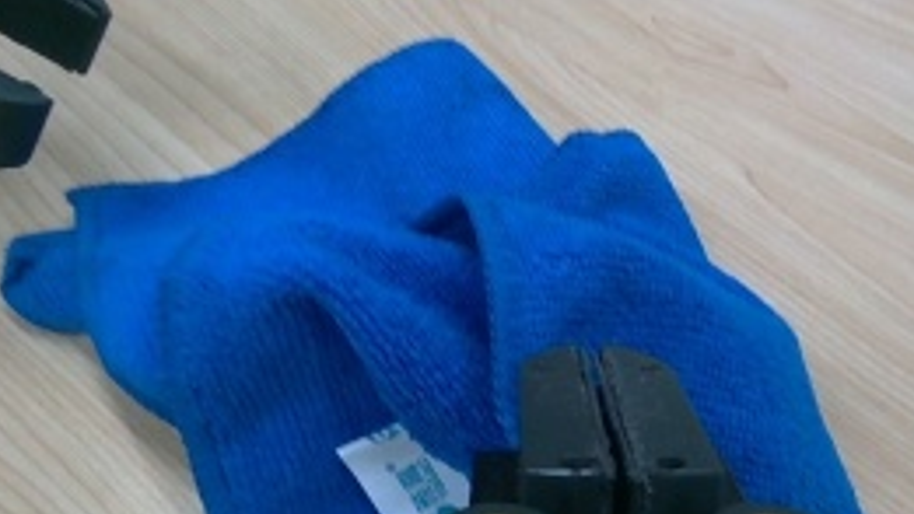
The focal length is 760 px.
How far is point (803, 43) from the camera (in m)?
0.292
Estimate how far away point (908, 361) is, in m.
0.205
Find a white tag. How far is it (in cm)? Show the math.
Pixel: (414, 487)
Edge pixels: (375, 508), (442, 464)
Size in pixels = √((442 - 375)² + (508 - 464)²) = 80 px
Actual size ≈ 1.6 cm
Depth = focal length · actual size / size in pixels = 760 · 1.6 / 80 = 15.2 cm
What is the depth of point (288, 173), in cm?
22.2
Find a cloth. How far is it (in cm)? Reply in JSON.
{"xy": [316, 295], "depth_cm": 15.2}
